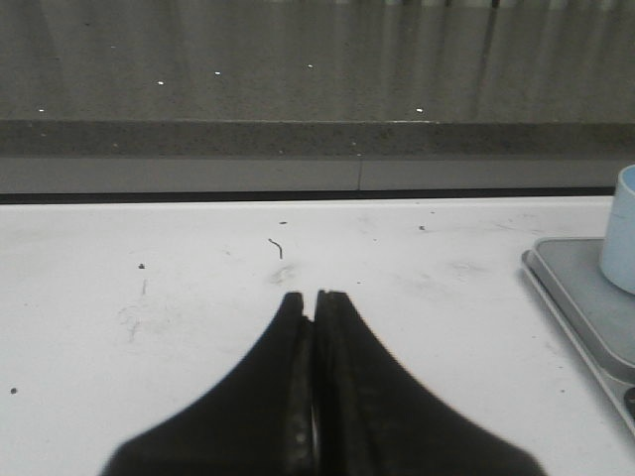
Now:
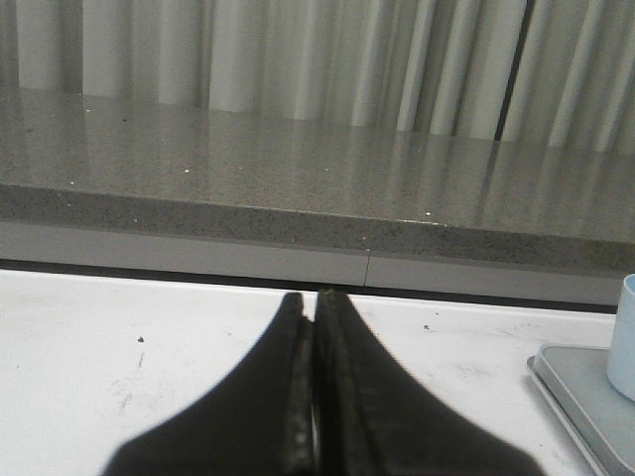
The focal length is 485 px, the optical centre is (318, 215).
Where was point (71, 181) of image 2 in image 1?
[41, 109]
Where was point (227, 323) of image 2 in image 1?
[224, 243]
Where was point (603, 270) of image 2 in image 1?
[601, 153]
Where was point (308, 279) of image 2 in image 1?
[300, 188]
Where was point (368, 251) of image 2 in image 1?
[359, 156]
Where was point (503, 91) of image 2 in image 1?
out of view
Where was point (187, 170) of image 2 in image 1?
[161, 81]
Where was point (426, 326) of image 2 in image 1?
[421, 227]
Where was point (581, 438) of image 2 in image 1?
[571, 329]
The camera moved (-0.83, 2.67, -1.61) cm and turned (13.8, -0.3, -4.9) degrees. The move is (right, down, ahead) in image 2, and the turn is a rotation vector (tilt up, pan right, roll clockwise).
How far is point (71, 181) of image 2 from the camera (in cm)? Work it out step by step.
In image 1: (41, 109)
Lens distortion: small
Corrected for the turn = (41, 109) rotated by (-13.8, 0.3, 4.9) degrees = (57, 205)
Parallax in y = 205 − 181 = 24 px
Pixels from centre = 205 − 215 = -10 px
Depth = (focal length × move down − pixels from centre × move ahead) / parallax = (485 × 2.67 − (-10) × (-1.61)) / 24 = (1294.95 − 16.1) / 24 = 1278.85 / 24 = 53.3 cm
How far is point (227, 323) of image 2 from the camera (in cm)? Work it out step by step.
In image 1: (224, 243)
Lens distortion: small
Corrected for the turn = (224, 243) rotated by (-13.8, 0.3, 4.9) degrees = (215, 355)
Parallax in y = 355 − 323 = 32 px
Pixels from centre = 355 − 215 = 140 px
Depth = (focal length × move down − pixels from centre × move ahead) / parallax = (485 × 2.67 − 140 × (-1.61)) / 32 = (1294.95 − (-225.4)) / 32 = 1520.35 / 32 = 47.5 cm
